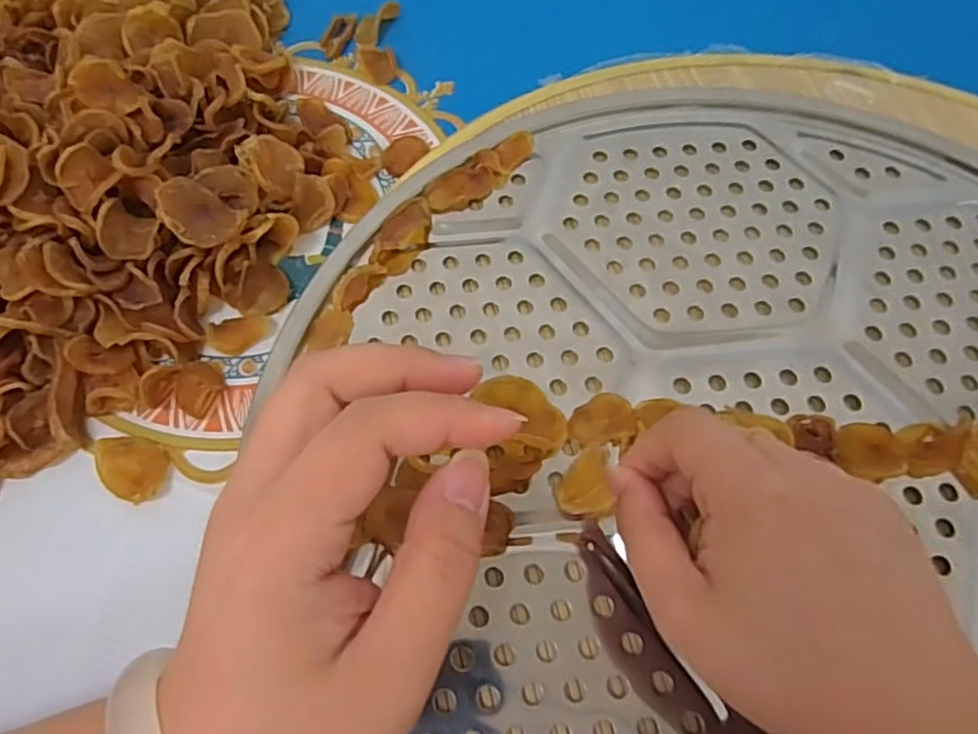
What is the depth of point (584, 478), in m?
0.28
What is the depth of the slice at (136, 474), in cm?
30.9
